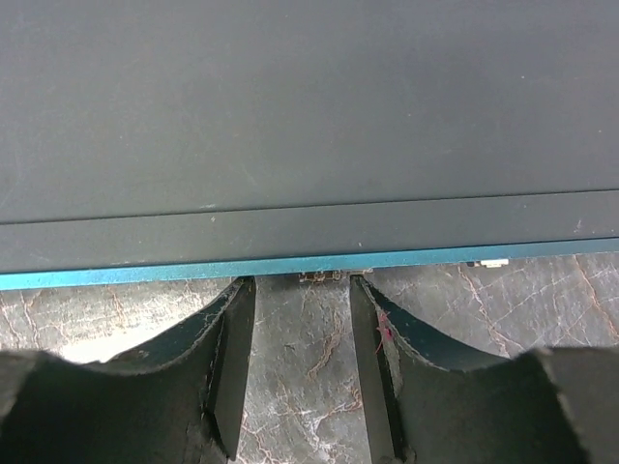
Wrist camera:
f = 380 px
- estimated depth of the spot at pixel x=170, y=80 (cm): 11.8
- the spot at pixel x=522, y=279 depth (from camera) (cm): 16.6
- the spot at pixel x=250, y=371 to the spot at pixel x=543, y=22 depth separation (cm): 3.2
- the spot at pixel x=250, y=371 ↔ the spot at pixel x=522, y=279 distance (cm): 12.6
